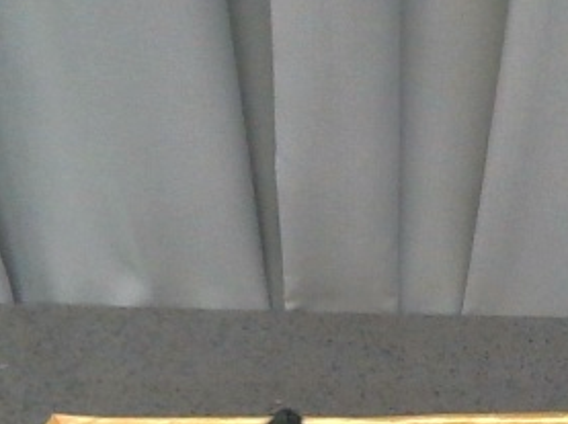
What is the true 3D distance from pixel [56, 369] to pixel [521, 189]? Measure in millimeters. Roughly 315 mm in a straight line.
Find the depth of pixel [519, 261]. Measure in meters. Roughly 0.52 m.
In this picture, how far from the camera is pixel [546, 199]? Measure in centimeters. About 49 cm from the camera.
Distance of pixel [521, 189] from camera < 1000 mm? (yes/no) Yes.
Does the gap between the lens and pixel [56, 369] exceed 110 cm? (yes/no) No.
